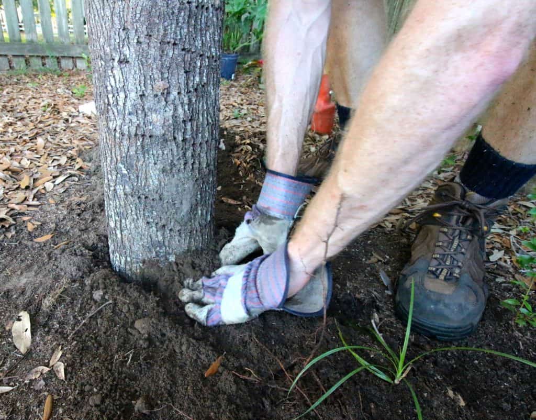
Planning a pinch grasp: is the striped glove cuff near (283, 194) narrower than the 4cm finger gap?
1: Yes
2: No
Answer:
2: No
The orange object or the work glove near (254, 291), which one's closer?
1: the work glove
2: the orange object
Answer:
1: the work glove
9.2cm wide hole, the pink and blue striped cuff near (266, 282) pass or not
1: No
2: Yes
Answer:
2: Yes
